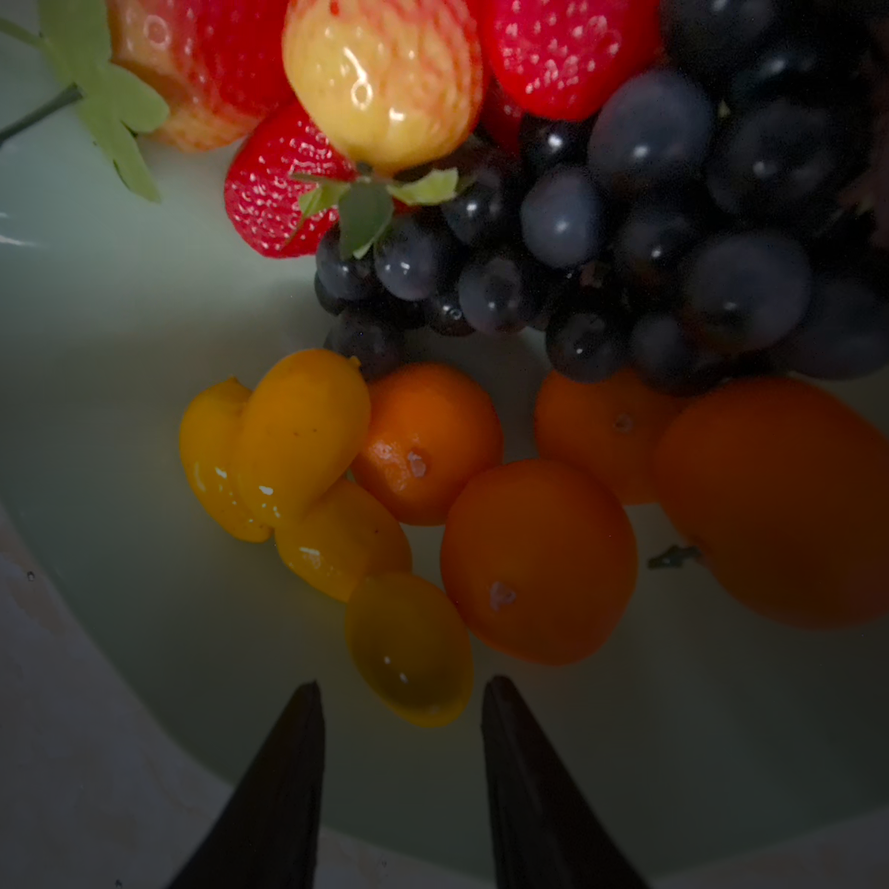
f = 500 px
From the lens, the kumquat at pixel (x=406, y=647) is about 0.100 meters away.
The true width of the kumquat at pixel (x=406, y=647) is 0.023 meters.
